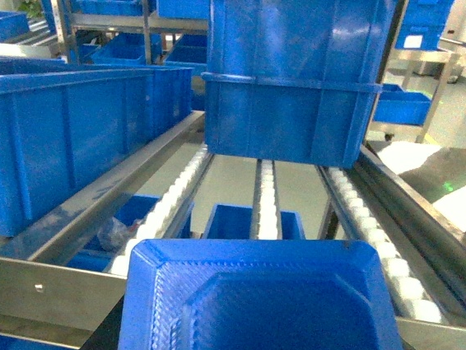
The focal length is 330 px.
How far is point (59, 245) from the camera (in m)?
0.35
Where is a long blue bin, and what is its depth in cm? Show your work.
Location: (198, 331)
Endpoints: (123, 317), (393, 317)
Apparent span = 393 − 123 = 270 px
True span ≈ 5.6 cm
Depth = focal length × true span / apparent span = 330 × 5.6 / 270 = 6.8 cm
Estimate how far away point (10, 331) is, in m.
0.33
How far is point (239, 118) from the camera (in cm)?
69.9
